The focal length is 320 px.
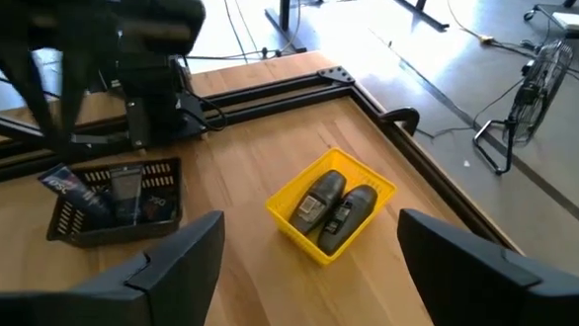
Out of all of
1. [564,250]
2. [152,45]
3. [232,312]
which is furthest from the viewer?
[564,250]

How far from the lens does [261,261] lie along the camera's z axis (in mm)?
421

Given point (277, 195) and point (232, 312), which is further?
point (277, 195)

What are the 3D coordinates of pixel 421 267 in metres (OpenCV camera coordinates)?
(0.038, 0.030, 0.091)

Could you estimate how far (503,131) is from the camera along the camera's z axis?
1.75m

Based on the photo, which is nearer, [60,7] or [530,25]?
[60,7]

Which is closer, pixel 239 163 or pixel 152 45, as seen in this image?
pixel 152 45

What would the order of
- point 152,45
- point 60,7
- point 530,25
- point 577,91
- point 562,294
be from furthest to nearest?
point 530,25 → point 577,91 → point 152,45 → point 60,7 → point 562,294

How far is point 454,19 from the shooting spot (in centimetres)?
298.0

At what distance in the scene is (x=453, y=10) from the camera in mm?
3113

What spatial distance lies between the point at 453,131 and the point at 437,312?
6.824 feet

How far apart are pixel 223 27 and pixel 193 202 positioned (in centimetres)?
249.7

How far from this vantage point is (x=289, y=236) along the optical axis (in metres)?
0.43

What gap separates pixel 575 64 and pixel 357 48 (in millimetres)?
1765

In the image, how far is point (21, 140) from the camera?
1.472ft

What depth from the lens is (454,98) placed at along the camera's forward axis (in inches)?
84.96

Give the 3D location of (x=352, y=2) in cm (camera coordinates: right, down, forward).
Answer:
(61.5, -157.4, 312.4)

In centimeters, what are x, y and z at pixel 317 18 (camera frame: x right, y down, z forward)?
(25.2, -129.6, 285.4)

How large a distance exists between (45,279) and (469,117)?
2239 mm

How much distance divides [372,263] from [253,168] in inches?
9.29

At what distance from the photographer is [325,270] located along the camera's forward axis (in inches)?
16.41

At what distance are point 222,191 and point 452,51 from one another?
2.71m

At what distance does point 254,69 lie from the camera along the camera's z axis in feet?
2.34
